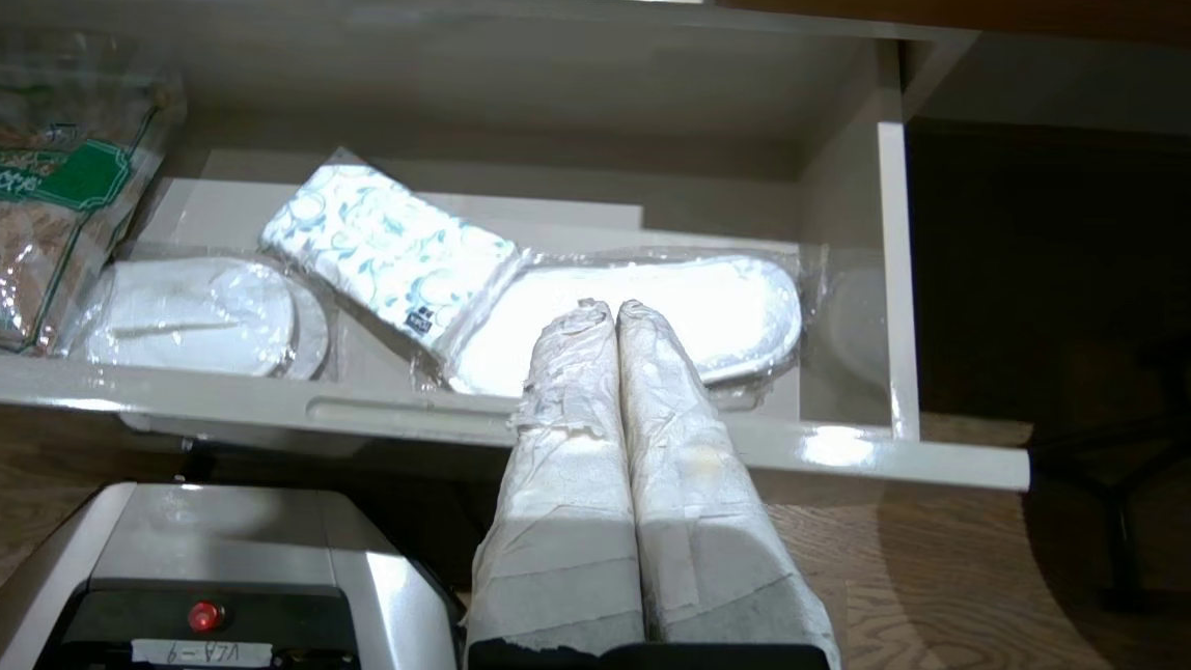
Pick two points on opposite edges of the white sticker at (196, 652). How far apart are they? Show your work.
Real size ≈ 12.8 cm
Edge pixels: (131, 650), (270, 656)
Size in the image = sqrt((270 - 131)^2 + (656 - 650)^2) = 139 px
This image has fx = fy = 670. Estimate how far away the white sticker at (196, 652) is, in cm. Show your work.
Depth = focal length * real size / size in the image = 670 * 12.8 / 139 = 61.7 cm
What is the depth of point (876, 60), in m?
0.41
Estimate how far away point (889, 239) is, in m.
0.39
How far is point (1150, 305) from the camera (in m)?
0.96
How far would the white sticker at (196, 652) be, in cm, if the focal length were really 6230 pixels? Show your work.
Depth = focal length * real size / size in the image = 6230 * 12.8 / 139 = 573.7 cm
